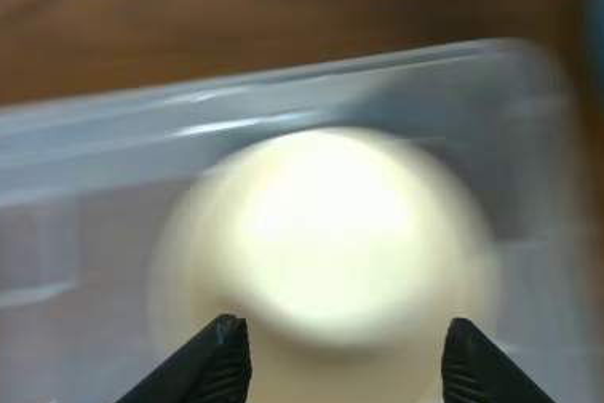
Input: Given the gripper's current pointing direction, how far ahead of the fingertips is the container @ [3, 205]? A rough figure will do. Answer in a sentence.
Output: Depth-wise, along the approach, the container @ [3, 205] lies in front of the fingers by 25 centimetres.
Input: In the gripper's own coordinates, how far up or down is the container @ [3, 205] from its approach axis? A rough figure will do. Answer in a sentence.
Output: In the tool frame, the vertical correction needed to align with the container @ [3, 205] is 10 centimetres down.
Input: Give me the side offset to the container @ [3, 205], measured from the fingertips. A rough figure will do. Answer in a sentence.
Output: The TCP must translate sideways to align with the container @ [3, 205], by 24 centimetres left.
